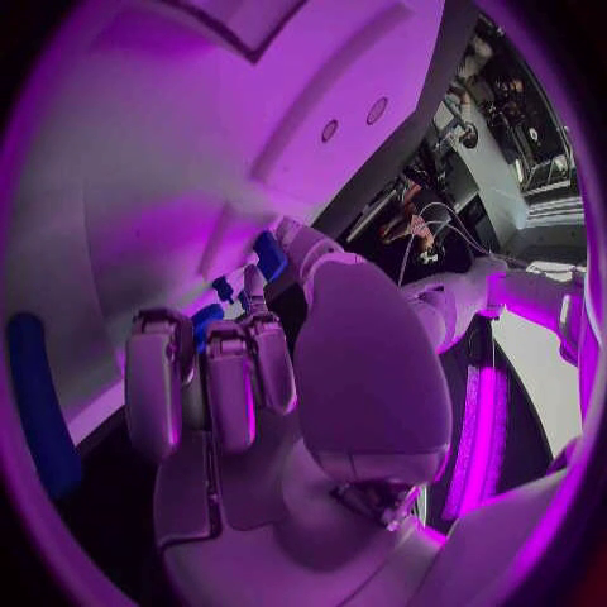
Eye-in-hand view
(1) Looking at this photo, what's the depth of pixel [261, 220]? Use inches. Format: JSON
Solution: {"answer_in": 4.5}
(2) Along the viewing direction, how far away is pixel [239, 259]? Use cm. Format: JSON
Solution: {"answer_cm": 13.1}
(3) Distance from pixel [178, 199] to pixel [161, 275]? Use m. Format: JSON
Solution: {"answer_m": 0.039}
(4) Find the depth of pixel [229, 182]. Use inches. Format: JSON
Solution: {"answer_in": 2.8}
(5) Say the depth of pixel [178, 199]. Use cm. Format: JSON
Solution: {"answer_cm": 5.5}
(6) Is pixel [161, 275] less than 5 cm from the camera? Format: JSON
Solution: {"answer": false}
